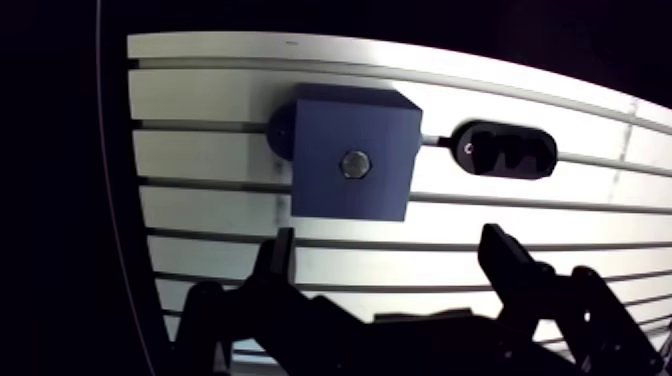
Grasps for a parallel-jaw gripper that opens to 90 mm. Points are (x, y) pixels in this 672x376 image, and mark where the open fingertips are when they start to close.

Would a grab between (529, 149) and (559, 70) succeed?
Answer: No

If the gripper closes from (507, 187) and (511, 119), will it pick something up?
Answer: Yes

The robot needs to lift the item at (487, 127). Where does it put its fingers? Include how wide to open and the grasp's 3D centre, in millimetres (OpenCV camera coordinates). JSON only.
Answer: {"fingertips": [[502, 185], [513, 122]], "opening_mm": 57, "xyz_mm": [157, -31, 295]}

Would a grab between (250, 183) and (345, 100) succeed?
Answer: No

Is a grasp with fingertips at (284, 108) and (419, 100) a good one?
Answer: Yes

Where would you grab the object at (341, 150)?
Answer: [[284, 128], [417, 99]]

